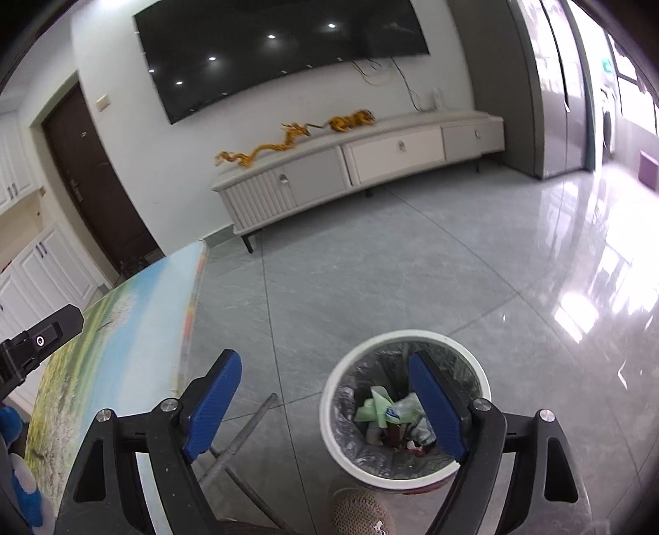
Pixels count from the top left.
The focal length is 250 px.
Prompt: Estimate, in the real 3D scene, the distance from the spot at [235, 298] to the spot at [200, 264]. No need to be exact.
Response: 73 cm

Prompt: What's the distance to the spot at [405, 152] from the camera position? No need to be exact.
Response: 115 cm

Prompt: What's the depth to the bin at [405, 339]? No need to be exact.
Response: 39 cm

